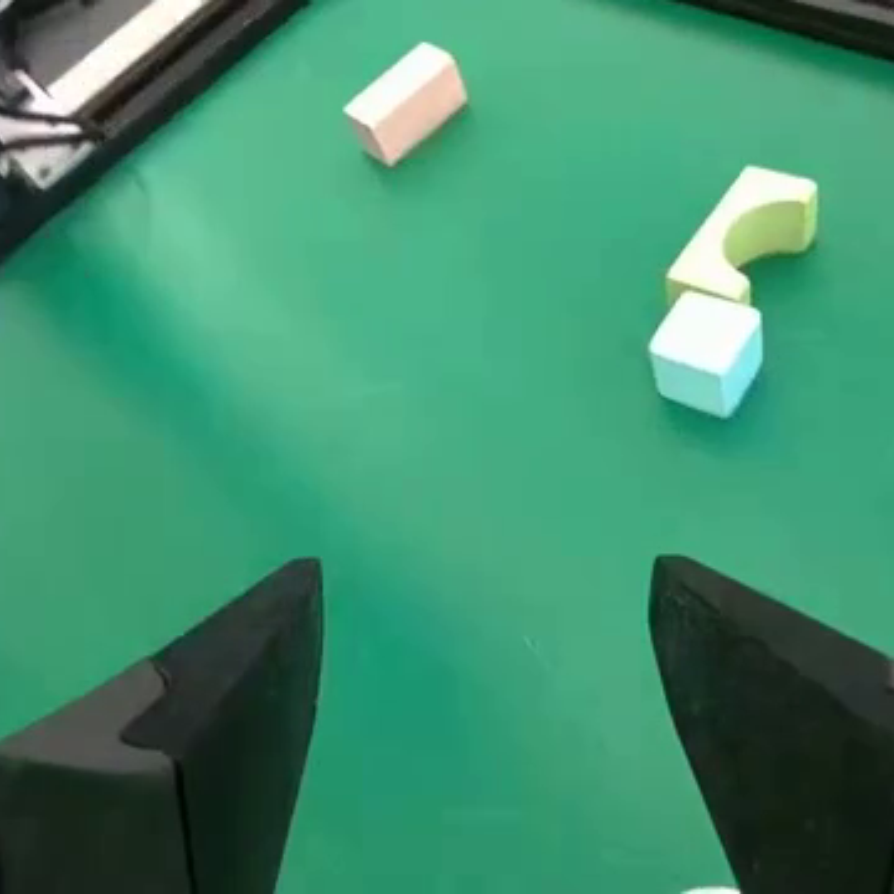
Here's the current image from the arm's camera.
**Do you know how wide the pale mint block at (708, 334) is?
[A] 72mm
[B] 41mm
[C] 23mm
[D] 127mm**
[B]

